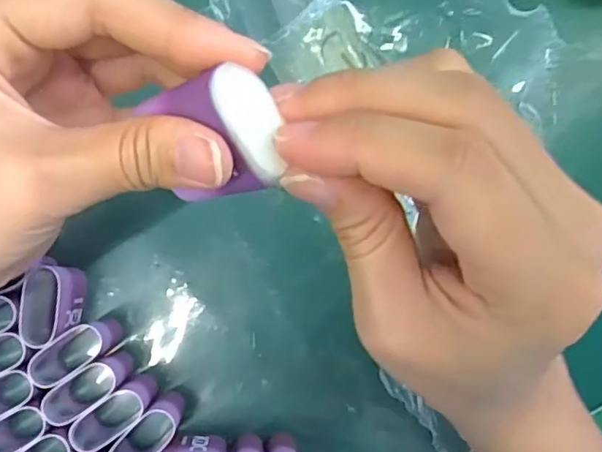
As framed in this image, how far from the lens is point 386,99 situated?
144 millimetres

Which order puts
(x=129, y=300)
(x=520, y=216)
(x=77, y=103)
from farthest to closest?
(x=129, y=300) > (x=77, y=103) > (x=520, y=216)

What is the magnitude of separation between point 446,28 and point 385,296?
0.153 metres

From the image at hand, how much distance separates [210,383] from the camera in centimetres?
27.8

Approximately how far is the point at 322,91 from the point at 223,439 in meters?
0.187

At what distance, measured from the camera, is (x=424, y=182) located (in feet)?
0.438

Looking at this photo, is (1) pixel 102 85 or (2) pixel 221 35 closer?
(2) pixel 221 35

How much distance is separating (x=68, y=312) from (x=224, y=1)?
0.151 metres

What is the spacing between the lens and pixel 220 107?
0.145 m

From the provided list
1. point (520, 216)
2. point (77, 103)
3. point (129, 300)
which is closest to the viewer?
point (520, 216)

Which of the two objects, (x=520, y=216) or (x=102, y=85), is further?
(x=102, y=85)

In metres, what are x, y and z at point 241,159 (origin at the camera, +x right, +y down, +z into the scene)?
(-0.016, -0.017, 0.149)

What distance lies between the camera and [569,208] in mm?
148

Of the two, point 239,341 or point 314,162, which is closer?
point 314,162

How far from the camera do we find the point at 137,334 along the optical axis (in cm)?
27.3

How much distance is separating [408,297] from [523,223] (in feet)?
0.123

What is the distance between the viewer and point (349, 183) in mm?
149

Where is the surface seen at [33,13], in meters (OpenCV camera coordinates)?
(-0.066, -0.052, 0.141)

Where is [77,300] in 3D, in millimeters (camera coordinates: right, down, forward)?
(-103, 34, 254)

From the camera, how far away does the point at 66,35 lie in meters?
0.144

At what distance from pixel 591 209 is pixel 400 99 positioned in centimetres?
5.4

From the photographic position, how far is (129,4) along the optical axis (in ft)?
0.466

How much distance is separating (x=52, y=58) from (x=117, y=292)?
13.9cm
